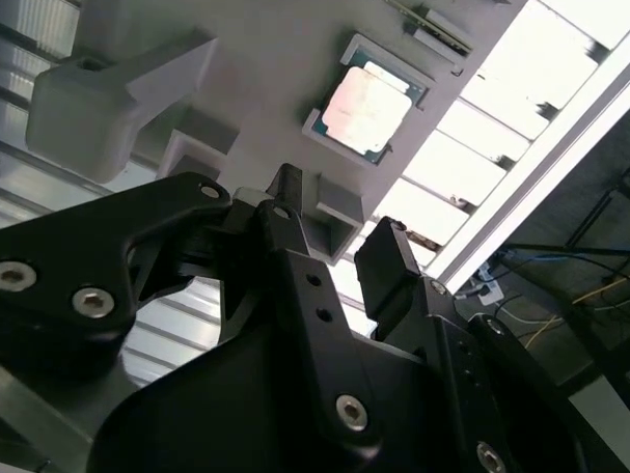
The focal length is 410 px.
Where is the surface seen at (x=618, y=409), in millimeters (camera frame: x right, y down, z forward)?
(1061, 605, 1445)

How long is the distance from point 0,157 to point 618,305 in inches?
66.11

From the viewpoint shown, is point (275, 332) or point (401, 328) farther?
point (401, 328)

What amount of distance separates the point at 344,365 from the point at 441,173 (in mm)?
239

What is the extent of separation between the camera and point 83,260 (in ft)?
0.229

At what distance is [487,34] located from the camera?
231 mm

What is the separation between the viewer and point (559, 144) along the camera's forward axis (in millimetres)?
271

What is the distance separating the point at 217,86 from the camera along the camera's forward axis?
0.825 ft

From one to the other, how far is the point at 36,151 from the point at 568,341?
174.0 cm

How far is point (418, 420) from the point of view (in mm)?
76

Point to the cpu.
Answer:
[366, 107]

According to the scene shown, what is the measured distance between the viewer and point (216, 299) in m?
0.353

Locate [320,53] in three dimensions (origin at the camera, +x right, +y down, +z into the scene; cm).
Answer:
(0.3, -10.8, 24.0)

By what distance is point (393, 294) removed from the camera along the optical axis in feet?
0.413

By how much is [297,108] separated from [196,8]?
0.079 meters

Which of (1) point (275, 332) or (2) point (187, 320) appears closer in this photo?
(1) point (275, 332)

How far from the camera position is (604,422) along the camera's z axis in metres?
1.469

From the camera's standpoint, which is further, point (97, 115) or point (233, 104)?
point (233, 104)
